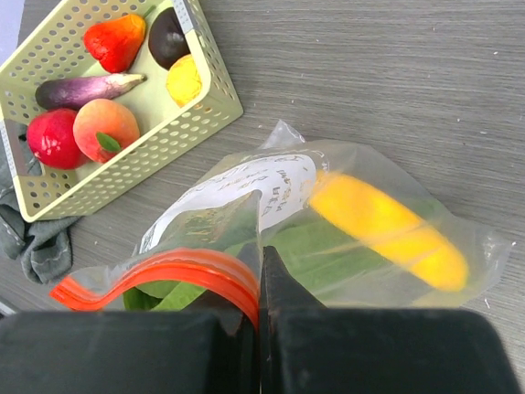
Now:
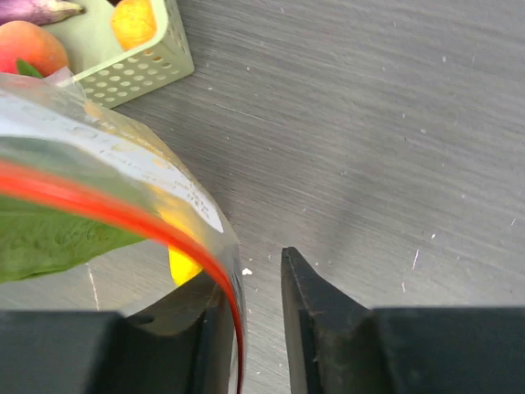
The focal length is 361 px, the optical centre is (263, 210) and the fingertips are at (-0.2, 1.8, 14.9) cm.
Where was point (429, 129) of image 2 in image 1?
[490, 129]
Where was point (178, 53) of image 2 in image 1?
[225, 100]
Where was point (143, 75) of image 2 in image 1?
[197, 126]
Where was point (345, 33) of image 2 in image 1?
[383, 49]
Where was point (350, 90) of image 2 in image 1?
[397, 104]
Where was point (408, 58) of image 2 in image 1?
[454, 60]
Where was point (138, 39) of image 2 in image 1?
[189, 96]
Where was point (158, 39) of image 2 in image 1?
[205, 93]
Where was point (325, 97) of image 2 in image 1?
[371, 115]
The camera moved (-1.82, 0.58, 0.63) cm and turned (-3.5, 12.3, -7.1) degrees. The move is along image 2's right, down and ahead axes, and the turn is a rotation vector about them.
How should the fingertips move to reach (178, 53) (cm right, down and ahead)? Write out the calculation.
Same point in image 1: (225, 100)
Lens distortion: small
Corrected for the turn = (225, 100) rotated by (3.5, -12.3, 7.1) degrees = (159, 61)
Disparity in x = 159 - 178 = -19 px
Pixels from centre = 159 - 263 = -104 px
Depth = (focal length * move right - pixels from centre * move ahead) / disparity = (361 * (-1.82) - (-104) * 0.63) / (-19) = (-657.02 - (-65.52)) / (-19) = -591.5 / (-19) = 31.1 cm
Right of the camera = (x - centre x) * depth / focal length = (178 - 263) * 31.1 / 361 = -7.3 cm
Down from the camera = (y - centre y) * depth / focal length = (53 - 210) * 31.1 / 361 = -13.5 cm
Offset = (right, down, depth) - fingertips = (-7.3, -13.5, 31.1) - (-0.2, 1.8, 14.9) = (-7.1, -15.3, 16.2) cm
Would the fingertips close on that exact spot? no
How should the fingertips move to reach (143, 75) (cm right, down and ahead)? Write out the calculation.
Same point in image 1: (197, 126)
Lens distortion: small, but the shift is too small to rely on once the turn is undone
Depth ≈ 32.7 cm
Right of the camera ≈ -11.1 cm
Down from the camera ≈ -12.3 cm
Offset = (right, down, depth) - fingertips = (-11.1, -12.3, 32.7) - (-0.2, 1.8, 14.9) = (-10.9, -14.1, 17.8) cm
Would the fingertips close on that exact spot? no
